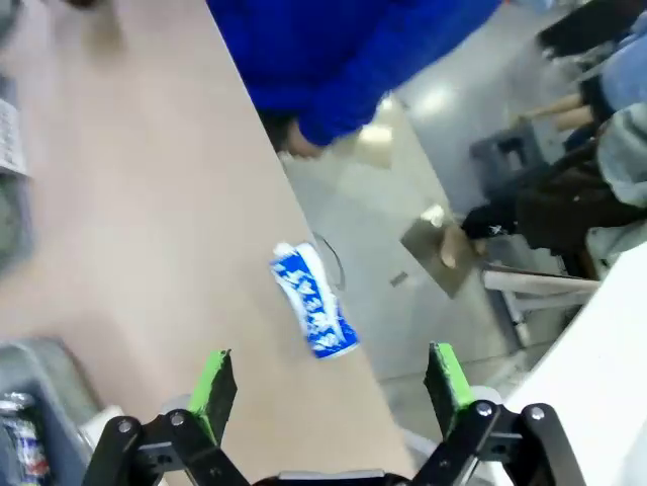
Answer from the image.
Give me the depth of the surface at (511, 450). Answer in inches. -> 3 in or so.
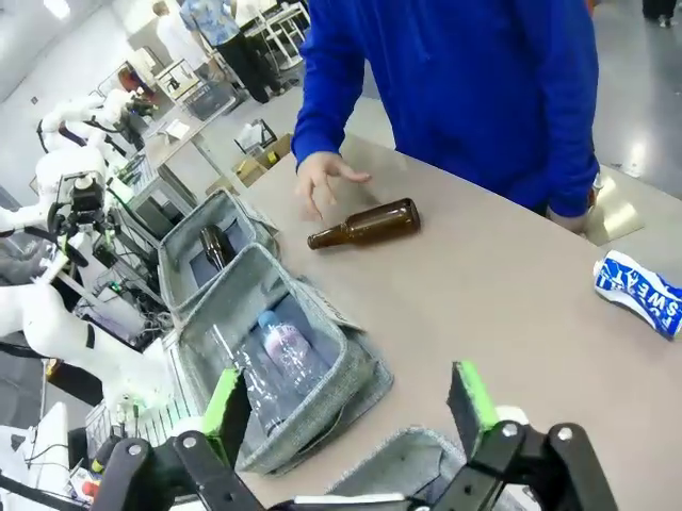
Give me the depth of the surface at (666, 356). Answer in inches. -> 12 in or so.
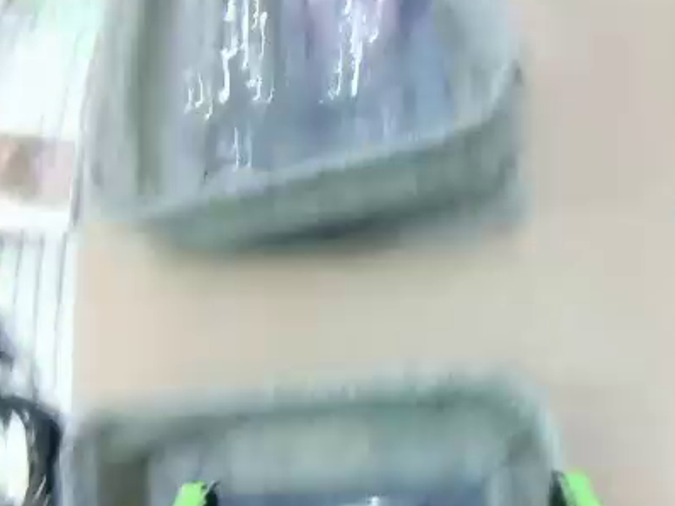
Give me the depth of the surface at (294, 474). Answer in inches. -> 12 in or so.
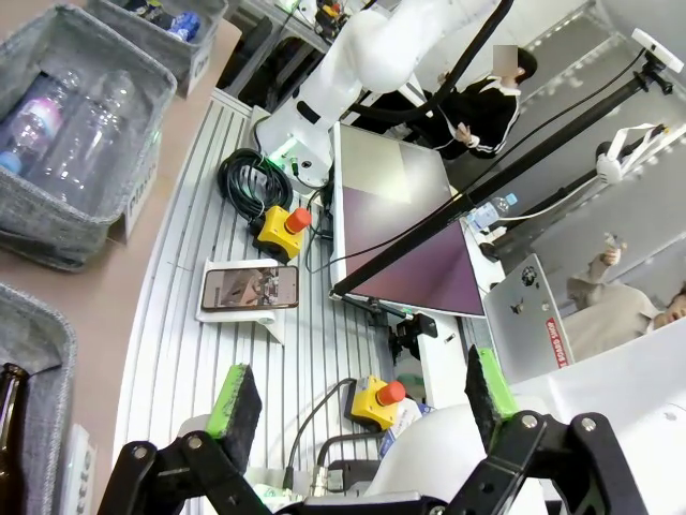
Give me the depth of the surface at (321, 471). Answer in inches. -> 21 in or so.
